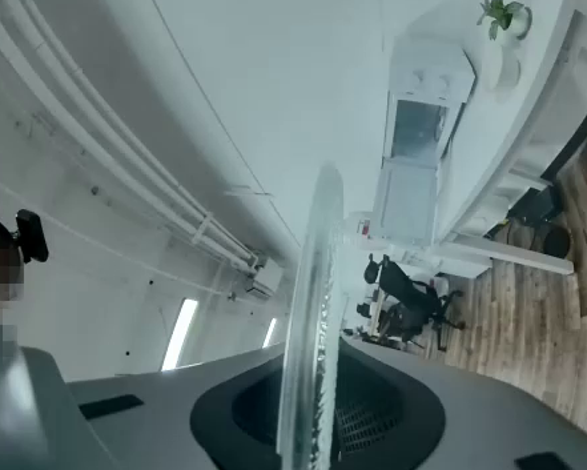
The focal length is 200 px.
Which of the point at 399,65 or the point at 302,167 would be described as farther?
the point at 302,167

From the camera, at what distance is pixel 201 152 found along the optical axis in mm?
1750

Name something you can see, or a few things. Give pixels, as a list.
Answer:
- plate (314, 350)

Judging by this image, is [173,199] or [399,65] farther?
[173,199]

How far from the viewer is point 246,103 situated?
3.758 ft

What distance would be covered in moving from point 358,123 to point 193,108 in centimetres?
116.7

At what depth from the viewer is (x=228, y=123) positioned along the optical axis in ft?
4.409

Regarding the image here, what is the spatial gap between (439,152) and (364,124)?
501 mm

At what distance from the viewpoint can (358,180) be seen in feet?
4.707

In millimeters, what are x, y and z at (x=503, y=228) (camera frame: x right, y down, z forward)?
(1581, -64, 1029)

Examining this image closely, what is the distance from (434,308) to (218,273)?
3.286 metres

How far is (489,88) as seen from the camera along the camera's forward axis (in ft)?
0.900

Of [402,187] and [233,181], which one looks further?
[233,181]

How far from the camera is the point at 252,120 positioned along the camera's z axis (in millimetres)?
1263

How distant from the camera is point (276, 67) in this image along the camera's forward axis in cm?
87.7

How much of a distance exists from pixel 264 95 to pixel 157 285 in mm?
2769

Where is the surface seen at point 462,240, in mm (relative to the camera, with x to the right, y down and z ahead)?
(650, 18, 611)

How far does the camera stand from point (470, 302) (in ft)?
4.340
